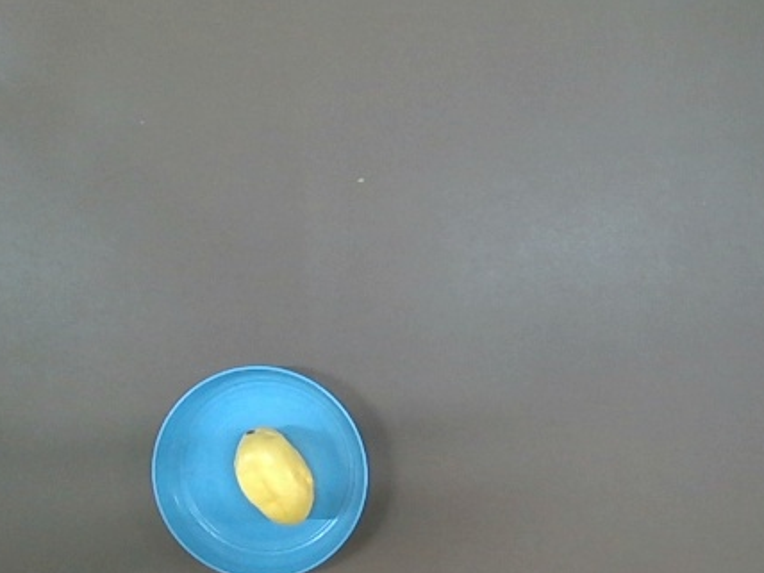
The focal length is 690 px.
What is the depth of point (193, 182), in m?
0.633
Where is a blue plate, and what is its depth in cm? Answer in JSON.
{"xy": [190, 497], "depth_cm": 64.1}
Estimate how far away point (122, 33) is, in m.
0.626
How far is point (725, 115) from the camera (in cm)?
61.8
